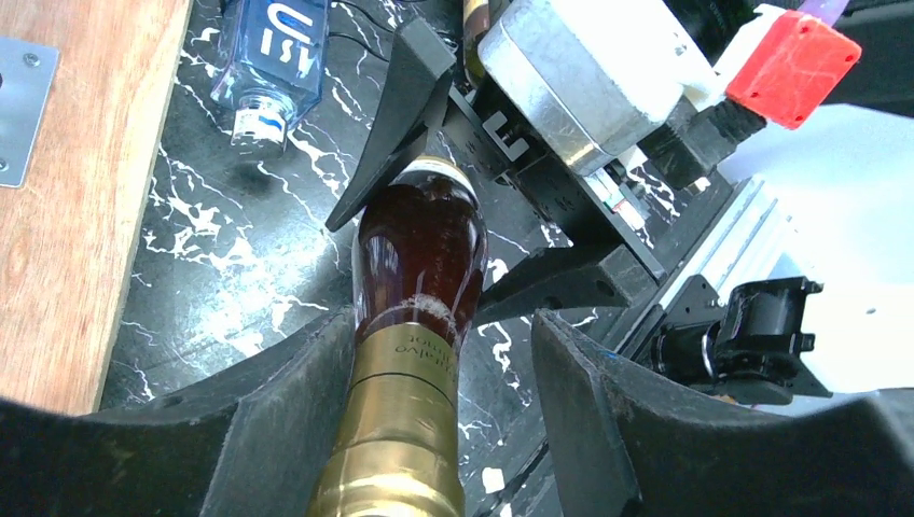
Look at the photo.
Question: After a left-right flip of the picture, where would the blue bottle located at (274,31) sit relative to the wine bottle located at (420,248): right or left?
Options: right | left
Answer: right

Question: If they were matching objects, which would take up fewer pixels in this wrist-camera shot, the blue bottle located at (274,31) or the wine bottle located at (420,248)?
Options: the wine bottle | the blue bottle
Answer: the blue bottle

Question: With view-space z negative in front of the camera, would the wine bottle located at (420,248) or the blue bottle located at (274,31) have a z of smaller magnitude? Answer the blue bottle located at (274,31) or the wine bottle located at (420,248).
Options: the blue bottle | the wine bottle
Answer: the wine bottle

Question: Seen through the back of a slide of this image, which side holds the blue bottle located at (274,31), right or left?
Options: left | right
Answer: right

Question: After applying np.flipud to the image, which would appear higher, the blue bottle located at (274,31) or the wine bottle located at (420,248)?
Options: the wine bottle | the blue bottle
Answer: the wine bottle

